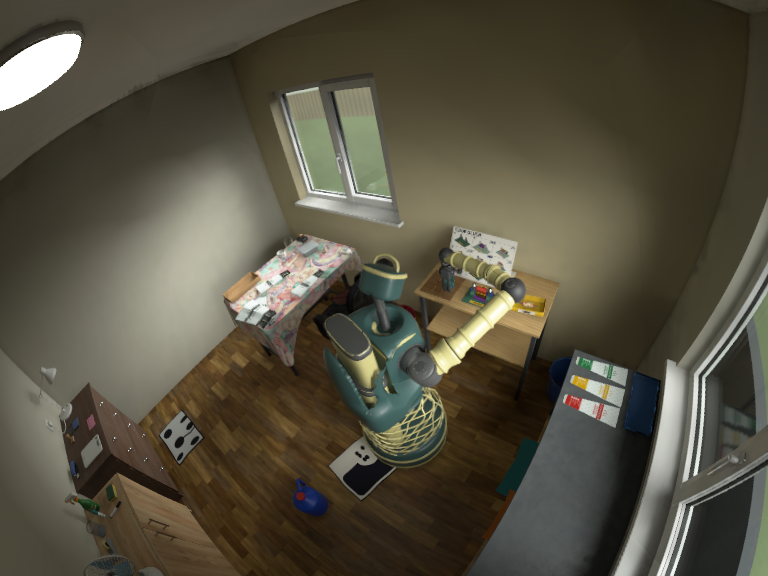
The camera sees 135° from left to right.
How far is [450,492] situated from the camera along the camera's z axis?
5.756 ft

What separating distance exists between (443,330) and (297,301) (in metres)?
1.022

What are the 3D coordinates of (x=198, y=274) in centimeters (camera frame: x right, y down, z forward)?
(-172.9, -12.6, 271.2)

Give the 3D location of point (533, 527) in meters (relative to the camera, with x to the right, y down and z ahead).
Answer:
(0.586, 0.939, 0.947)

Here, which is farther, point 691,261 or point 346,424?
point 346,424

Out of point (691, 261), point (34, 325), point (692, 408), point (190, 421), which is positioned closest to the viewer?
point (692, 408)

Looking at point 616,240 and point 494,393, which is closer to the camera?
point 616,240

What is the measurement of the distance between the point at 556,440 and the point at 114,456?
2513mm

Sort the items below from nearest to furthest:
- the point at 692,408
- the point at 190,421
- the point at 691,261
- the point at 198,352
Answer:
the point at 692,408 → the point at 691,261 → the point at 190,421 → the point at 198,352

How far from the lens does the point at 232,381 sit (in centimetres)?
270.2

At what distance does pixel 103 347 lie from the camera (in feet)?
6.709

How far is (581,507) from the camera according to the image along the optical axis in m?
0.945

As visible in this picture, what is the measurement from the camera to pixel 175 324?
103.43 inches

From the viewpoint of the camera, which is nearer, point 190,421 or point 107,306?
point 107,306

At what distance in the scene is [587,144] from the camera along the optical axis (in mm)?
1233

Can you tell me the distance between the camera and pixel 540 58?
3.608 feet

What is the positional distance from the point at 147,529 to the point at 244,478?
3.200 feet

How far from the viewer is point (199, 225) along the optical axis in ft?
8.468

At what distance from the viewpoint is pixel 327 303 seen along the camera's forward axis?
3266 mm

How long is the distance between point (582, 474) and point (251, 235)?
10.686ft

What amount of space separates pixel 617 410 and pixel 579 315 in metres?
0.803

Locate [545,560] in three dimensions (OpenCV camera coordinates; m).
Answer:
(0.615, 1.038, 0.830)

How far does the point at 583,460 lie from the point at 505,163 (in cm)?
150.9
